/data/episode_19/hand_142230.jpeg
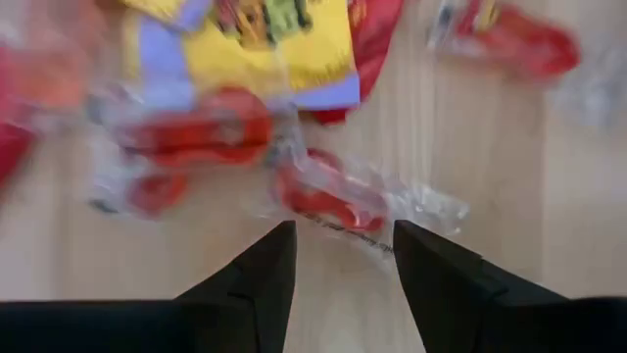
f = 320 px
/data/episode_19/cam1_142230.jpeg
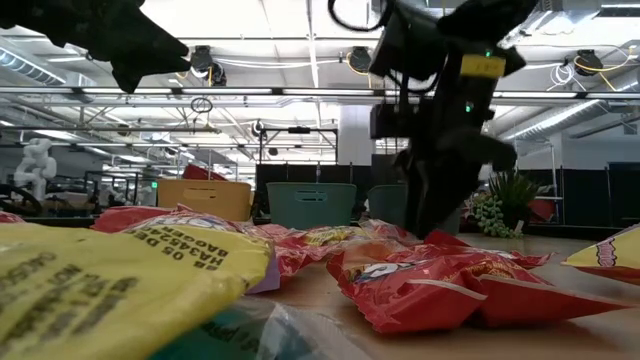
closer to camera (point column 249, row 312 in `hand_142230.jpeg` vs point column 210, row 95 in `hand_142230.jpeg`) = Point column 249, row 312 in `hand_142230.jpeg`.
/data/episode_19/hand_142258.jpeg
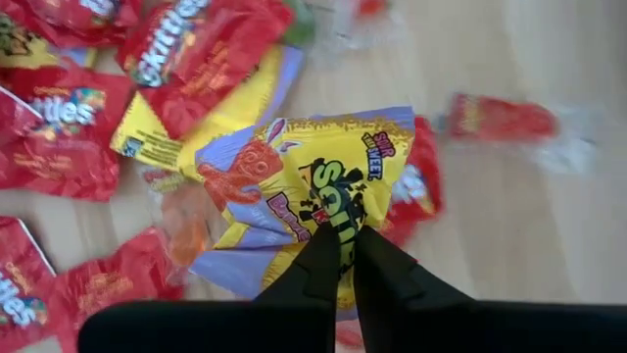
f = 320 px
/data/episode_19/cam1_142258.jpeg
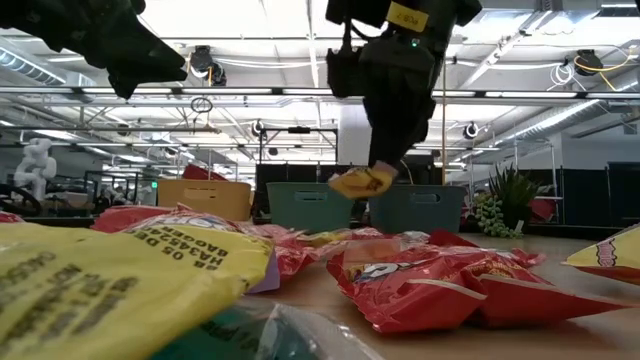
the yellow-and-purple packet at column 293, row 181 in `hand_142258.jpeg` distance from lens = 10.2 cm.
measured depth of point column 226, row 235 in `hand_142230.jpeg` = 11.8 cm.
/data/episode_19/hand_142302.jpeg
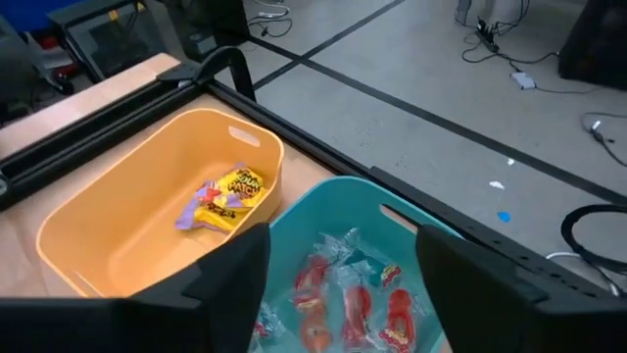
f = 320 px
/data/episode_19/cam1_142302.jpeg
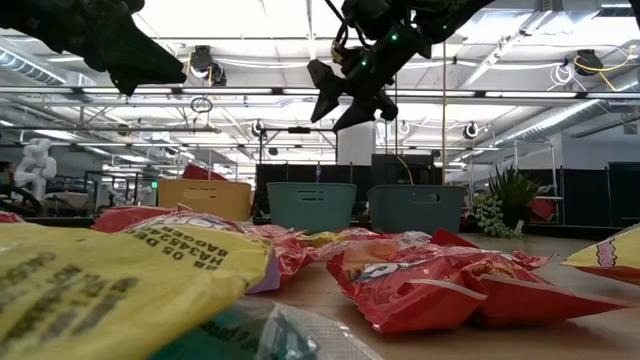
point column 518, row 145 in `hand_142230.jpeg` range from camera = 12.8 cm.
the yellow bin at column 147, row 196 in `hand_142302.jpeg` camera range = 34.3 cm.
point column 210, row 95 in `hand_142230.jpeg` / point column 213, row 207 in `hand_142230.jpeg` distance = 4.0 cm.
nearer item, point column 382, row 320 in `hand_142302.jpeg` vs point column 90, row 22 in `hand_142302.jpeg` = Point column 382, row 320 in `hand_142302.jpeg`.
